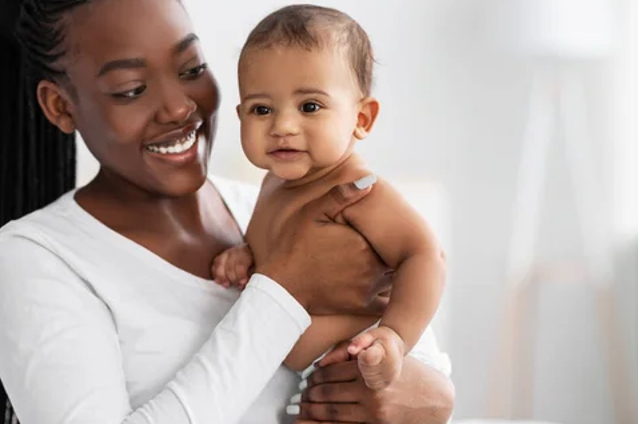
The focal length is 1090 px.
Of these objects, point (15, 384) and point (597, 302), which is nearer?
point (15, 384)

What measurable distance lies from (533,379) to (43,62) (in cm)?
264

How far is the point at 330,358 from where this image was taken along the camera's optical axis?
1.38 metres

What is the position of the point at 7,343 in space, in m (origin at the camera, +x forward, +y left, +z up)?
(1.34, 0.38, -0.16)

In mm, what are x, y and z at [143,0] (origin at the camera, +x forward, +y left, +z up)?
(1439, 233, 281)

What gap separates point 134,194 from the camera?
1536 mm

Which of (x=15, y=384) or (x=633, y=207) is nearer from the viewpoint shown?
(x=15, y=384)

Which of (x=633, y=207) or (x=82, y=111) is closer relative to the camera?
(x=82, y=111)

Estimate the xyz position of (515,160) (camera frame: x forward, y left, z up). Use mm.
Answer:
(3711, -672, 175)

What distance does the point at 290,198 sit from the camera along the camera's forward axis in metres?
1.47

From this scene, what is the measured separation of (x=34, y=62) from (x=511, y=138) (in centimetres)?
242

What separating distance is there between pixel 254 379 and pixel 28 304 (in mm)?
295

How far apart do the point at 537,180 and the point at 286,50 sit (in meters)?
2.44

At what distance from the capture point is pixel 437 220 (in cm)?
337

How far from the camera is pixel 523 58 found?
3690 mm

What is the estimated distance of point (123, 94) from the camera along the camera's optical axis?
1416mm

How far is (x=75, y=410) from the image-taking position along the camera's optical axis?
1.29m

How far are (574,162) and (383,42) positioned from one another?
0.77 metres

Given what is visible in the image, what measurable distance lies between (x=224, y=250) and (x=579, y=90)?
2.46 m

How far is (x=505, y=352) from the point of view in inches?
145

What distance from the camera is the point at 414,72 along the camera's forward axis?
3.66 meters
